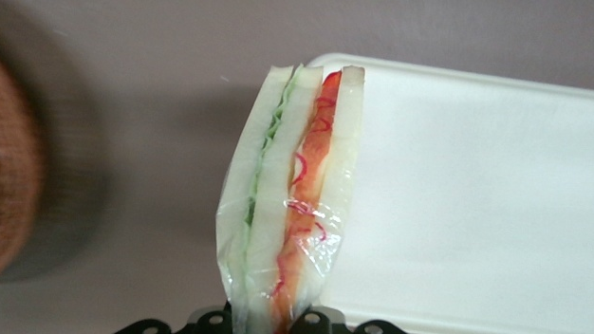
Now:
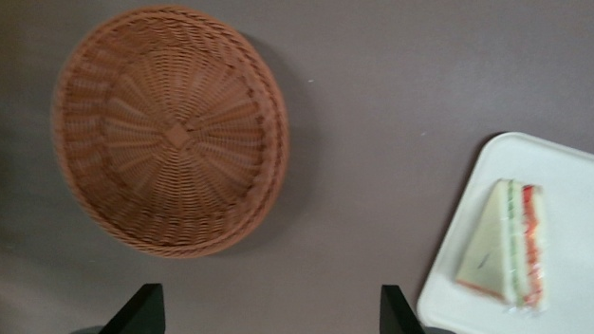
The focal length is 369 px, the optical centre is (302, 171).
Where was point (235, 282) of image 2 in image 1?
[53, 309]
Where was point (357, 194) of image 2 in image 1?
[165, 174]
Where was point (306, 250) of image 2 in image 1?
[126, 255]
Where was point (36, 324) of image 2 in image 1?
out of view
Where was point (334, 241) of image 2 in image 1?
[155, 238]
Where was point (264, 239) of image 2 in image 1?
[70, 252]
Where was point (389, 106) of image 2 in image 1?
[172, 53]
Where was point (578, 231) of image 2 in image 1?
[439, 172]
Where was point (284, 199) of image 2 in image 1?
[78, 198]
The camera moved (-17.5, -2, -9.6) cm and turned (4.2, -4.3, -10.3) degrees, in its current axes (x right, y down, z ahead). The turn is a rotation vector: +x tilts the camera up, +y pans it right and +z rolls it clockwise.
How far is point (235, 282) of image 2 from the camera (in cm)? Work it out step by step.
Same point in image 1: (53, 309)
Lens distortion: small
With the camera's turn undone = (53, 309) rotated by (-4.2, 4.3, 10.3) degrees = (64, 289)
Parallax in x = 64 - 235 = -171 px
Pixels from centre = 64 - 302 = -238 px
Depth = (focal length × move right - pixels from centre × move ahead) / parallax = (369 × (-17.5) - (-238) × (-9.6)) / (-171) = (-6457.5 - 2284.8) / (-171) = -8742.3 / (-171) = 51.1 cm
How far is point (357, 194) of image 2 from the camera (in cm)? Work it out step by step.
Same point in image 1: (165, 174)
Lens distortion: small
With the camera's turn undone = (165, 174) rotated by (-4.2, 4.3, 10.3) degrees = (195, 179)
Parallax in x = 195 - 357 = -162 px
Pixels from centre = 195 - 302 = -107 px
Depth = (focal length × move right - pixels from centre × move ahead) / parallax = (369 × (-17.5) - (-107) × (-9.6)) / (-162) = (-6457.5 - 1027.2) / (-162) = -7484.7 / (-162) = 46.2 cm
